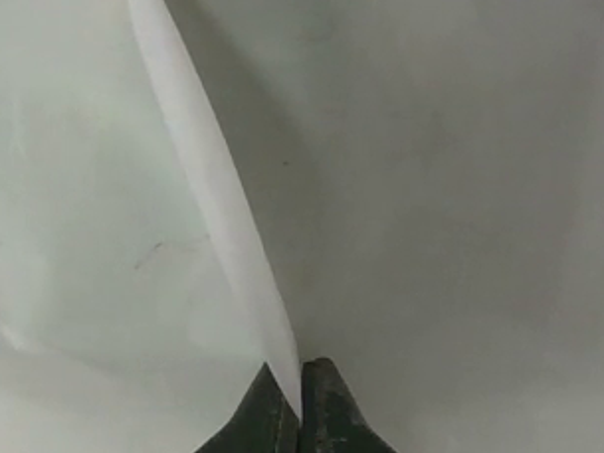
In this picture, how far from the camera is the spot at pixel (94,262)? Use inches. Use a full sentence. The spot at pixel (94,262) sits 7.4 inches from the camera.
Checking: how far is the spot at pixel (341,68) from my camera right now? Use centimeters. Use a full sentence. The distance between the lens and the spot at pixel (341,68) is 16.3 centimeters.
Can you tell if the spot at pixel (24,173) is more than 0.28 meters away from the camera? Nope.
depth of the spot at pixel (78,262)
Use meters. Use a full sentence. In this image, the depth of the spot at pixel (78,262) is roughly 0.190 meters.
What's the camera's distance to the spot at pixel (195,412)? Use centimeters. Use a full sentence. The distance between the lens and the spot at pixel (195,412) is 19.2 centimeters.
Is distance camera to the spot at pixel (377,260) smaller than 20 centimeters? Yep.
